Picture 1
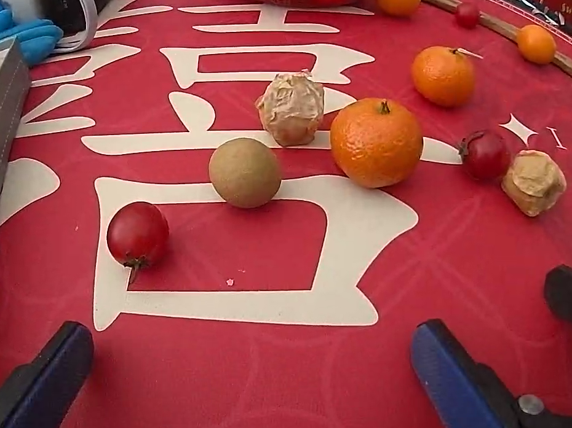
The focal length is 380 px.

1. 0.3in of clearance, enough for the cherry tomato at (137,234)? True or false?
false
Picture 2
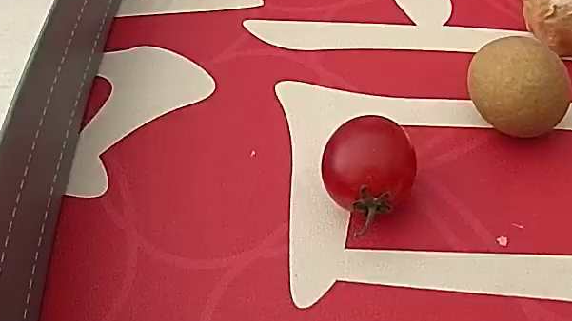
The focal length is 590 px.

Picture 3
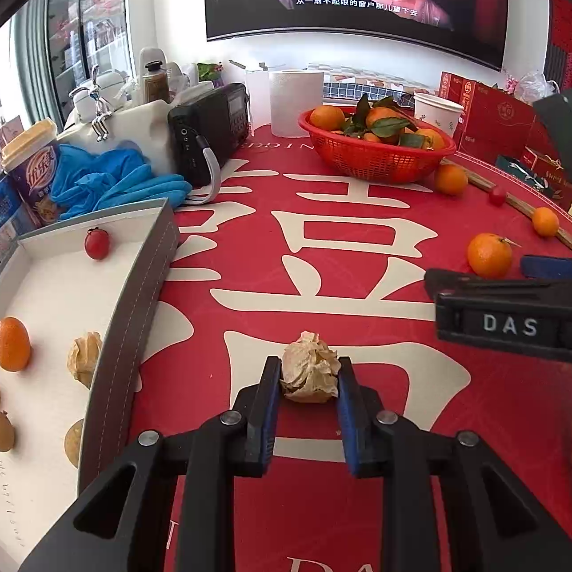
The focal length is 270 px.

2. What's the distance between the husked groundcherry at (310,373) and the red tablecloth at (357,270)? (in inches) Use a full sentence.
In the real scene, the husked groundcherry at (310,373) and the red tablecloth at (357,270) are separated by 3.5in, point to point.
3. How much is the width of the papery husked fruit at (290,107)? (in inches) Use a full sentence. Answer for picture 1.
The papery husked fruit at (290,107) has a width of 1.2in.
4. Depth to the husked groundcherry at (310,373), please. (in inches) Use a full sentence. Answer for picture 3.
Measured from the camera, the husked groundcherry at (310,373) is 4.0in away.
